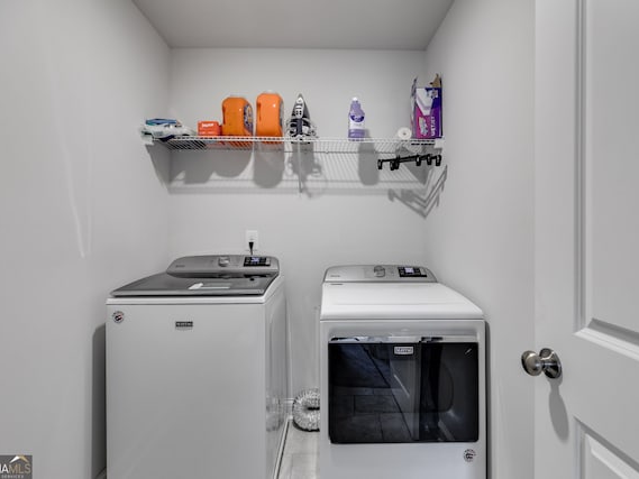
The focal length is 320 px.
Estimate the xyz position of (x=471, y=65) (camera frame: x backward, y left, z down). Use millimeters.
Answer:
(-1484, -710, -816)

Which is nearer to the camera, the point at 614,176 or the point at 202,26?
the point at 614,176

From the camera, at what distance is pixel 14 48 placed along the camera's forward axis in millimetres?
1112

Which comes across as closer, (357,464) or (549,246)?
(549,246)

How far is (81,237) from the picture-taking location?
140 cm

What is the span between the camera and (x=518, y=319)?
1.12 m

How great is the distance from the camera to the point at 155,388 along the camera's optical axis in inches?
55.3

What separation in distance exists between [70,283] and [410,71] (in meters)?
2.33

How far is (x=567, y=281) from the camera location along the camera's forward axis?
0.71m

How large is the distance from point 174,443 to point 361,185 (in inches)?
70.1

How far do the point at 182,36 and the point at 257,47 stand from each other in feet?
1.59

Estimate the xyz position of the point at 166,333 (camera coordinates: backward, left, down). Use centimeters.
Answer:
(-141, 68, 42)

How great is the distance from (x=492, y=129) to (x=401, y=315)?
86 centimetres

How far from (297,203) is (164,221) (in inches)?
35.5

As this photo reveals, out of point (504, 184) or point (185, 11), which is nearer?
point (504, 184)

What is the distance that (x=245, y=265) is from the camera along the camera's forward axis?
2073 millimetres

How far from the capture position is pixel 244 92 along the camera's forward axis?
7.22ft

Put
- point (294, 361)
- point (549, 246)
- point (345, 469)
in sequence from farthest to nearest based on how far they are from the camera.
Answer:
point (294, 361), point (345, 469), point (549, 246)

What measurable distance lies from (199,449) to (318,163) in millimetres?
1753

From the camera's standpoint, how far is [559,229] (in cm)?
73

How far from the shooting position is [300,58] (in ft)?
7.20

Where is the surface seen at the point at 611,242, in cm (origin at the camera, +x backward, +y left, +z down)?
(-60, -56, 1)

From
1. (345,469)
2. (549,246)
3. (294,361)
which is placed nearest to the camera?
(549,246)
